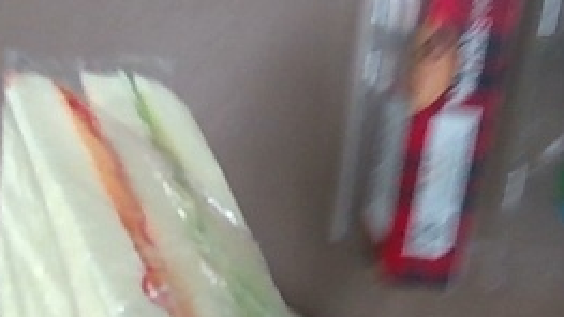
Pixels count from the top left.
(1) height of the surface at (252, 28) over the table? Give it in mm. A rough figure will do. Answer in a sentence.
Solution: It's 0 millimeters up.
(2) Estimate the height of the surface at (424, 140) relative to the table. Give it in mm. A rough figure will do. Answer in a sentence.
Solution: Its height is 110 millimeters.
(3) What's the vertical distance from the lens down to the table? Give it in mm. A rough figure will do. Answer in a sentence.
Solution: The camera is at 518 millimeters.
